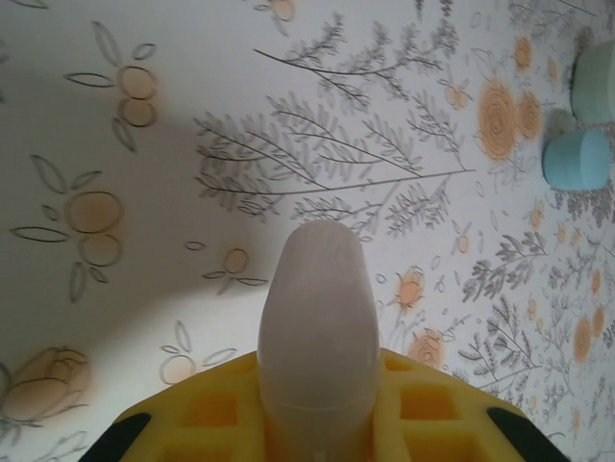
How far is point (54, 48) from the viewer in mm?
91

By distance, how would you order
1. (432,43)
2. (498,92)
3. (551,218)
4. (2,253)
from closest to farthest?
(2,253) → (432,43) → (498,92) → (551,218)

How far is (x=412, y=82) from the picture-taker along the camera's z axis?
6.76 inches

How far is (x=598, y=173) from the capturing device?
253 millimetres

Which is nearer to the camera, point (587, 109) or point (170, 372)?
point (170, 372)

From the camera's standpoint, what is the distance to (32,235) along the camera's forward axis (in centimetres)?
9.0

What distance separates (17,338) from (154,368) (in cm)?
3.4

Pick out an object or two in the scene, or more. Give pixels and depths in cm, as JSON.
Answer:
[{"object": "teal case", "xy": [577, 159], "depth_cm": 23.8}, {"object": "white pebble-shaped charging case", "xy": [317, 308], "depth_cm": 6.3}]

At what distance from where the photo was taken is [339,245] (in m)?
0.083

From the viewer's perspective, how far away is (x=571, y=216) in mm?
291

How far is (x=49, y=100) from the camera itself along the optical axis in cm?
9.1

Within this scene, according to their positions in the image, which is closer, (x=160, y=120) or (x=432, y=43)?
(x=160, y=120)

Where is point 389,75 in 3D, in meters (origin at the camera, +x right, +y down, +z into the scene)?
(0.034, -0.068, 0.162)

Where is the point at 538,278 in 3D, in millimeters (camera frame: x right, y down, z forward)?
(159, 33, 260)

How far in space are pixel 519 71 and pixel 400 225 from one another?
148 mm

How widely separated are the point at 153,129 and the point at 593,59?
318 millimetres

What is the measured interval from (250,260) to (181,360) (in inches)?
1.46

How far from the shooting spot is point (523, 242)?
244mm
